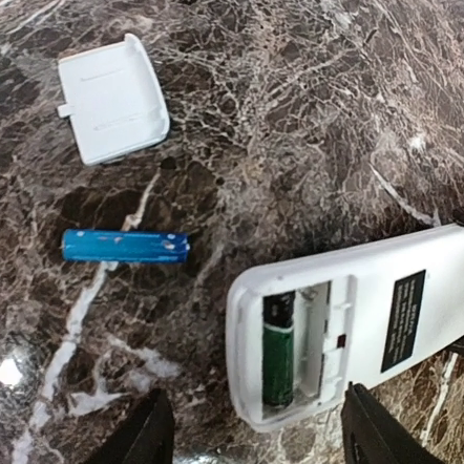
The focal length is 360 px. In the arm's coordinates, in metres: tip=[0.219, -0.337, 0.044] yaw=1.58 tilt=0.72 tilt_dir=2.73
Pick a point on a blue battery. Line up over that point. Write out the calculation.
Blue battery: at (83, 244)
Spot straight below the gripper: (256, 402)
Error right in the image ≈ -0.051 m
Error up in the image ≈ 0.048 m
Image right, in the arm's axes = (cos(yaw), sin(yaw)) = (cos(1.58), sin(1.58)) = (-0.009, 1.000)
Image up, in the arm's axes = (-sin(yaw), cos(yaw)) = (-1.000, -0.009)
Move = error right × image right + error up × image up = -0.051 × (-0.009, 1.000) + 0.048 × (-1.000, -0.009) = (-0.048, -0.051) m
Goal = tip + move = (0.219, -0.337) + (-0.048, -0.051) = (0.171, -0.388) m
Distance to move = √((-0.048)² + (-0.051)²) = 0.070 m
Lined up before moving (within 0.02 m)? 0.070 ≥ 0.02, so no
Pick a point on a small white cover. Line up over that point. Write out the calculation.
Small white cover: at (116, 106)
Spot straight below the gripper: (256, 402)
Error right in the image ≈ -0.045 m
Error up in the image ≈ 0.102 m
Image right, in the arm's axes = (cos(yaw), sin(yaw)) = (cos(1.58), sin(1.58)) = (-0.009, 1.000)
Image up, in the arm's axes = (-sin(yaw), cos(yaw)) = (-1.000, -0.009)
Move = error right × image right + error up × image up = -0.045 × (-0.009, 1.000) + 0.102 × (-1.000, -0.009) = (-0.102, -0.046) m
Goal = tip + move = (0.219, -0.337) + (-0.102, -0.046) = (0.117, -0.383) m
Distance to move = √((-0.102)² + (-0.046)²) = 0.112 m
Lined up before moving (within 0.02 m)? 0.112 ≥ 0.02, so no
